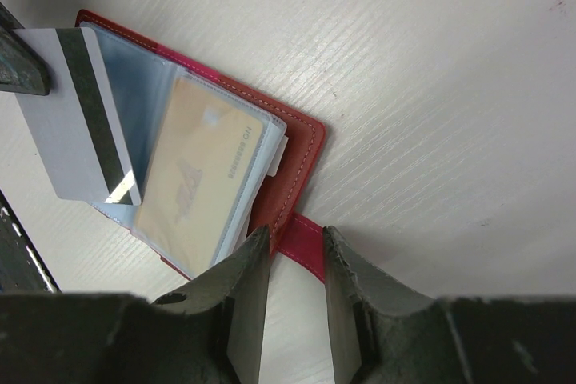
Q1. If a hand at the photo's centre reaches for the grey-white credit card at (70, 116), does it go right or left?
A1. Left

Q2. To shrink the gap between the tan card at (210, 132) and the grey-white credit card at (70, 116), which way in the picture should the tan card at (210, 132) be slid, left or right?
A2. Left

